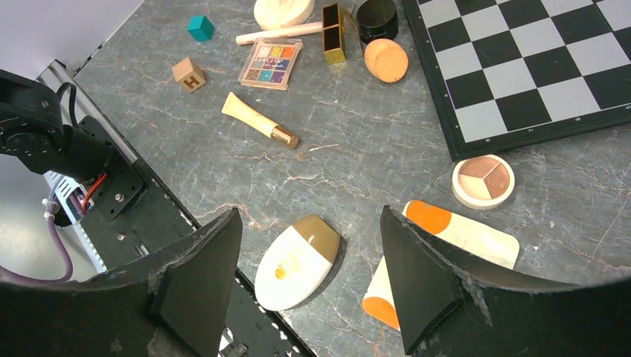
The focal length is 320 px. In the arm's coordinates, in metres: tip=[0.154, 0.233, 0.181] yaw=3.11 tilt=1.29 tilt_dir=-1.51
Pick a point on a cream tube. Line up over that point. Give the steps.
Cream tube: at (237, 109)
Going straight down, the gripper lands at: (370, 263)
Offset right in the image ≈ -0.150 m
Offset up in the image ≈ 0.193 m
Image right, in the arm's axes = (cos(yaw), sin(yaw)) = (cos(3.11), sin(3.11)) = (-1.000, 0.032)
Image up, in the arm's axes = (-sin(yaw), cos(yaw)) = (-0.032, -1.000)
Move = offset right × image right + offset up × image up = -0.150 × (-1.000, 0.032) + 0.193 × (-0.032, -1.000) = (0.144, -0.198) m
New position = tip + move = (0.154, 0.233) + (0.144, -0.198) = (0.298, 0.035) m
Distance to move = √(0.144² + (-0.198)²) = 0.245 m
Already lined up (within 0.02 m)? 0.245 ≥ 0.02, so no
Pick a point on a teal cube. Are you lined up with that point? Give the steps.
Teal cube: at (200, 29)
Going straight down, the gripper lands at: (370, 263)
Offset right in the image ≈ -0.220 m
Offset up in the image ≈ 0.341 m
Image right, in the arm's axes = (cos(yaw), sin(yaw)) = (cos(3.11), sin(3.11)) = (-1.000, 0.032)
Image up, in the arm's axes = (-sin(yaw), cos(yaw)) = (-0.032, -1.000)
Move = offset right × image right + offset up × image up = -0.220 × (-1.000, 0.032) + 0.341 × (-0.032, -1.000) = (0.209, -0.348) m
New position = tip + move = (0.154, 0.233) + (0.209, -0.348) = (0.363, -0.115) m
Distance to move = √(0.209² + (-0.348)²) = 0.406 m
Lined up (within 0.02 m)? 0.406 ≥ 0.02, so no
